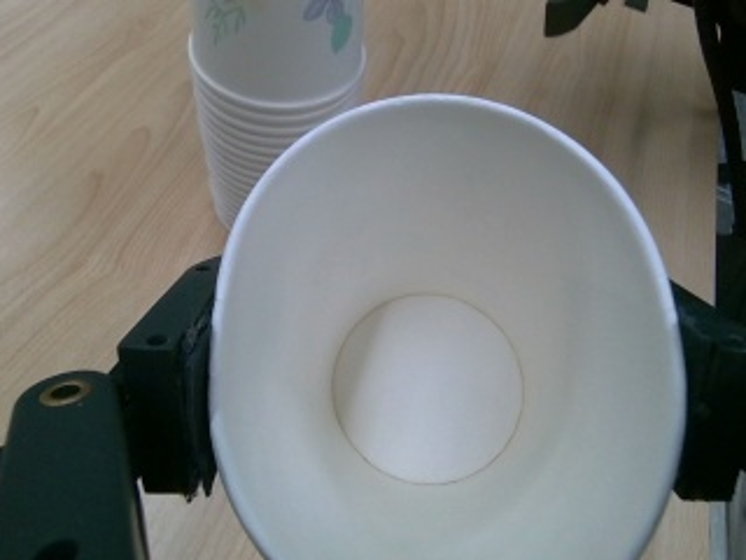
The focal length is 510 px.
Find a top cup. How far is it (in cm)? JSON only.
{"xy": [278, 52], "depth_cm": 17.7}
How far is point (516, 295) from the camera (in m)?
0.102
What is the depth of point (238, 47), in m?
0.177
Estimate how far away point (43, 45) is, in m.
0.330
